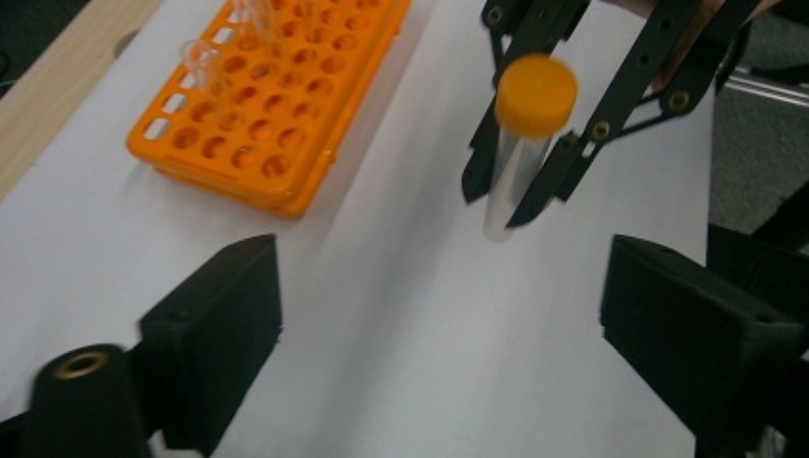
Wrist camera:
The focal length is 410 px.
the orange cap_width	2.0 cm
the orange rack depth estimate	26.3 cm
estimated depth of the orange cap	10.8 cm
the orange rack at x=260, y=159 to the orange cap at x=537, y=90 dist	19.9 cm
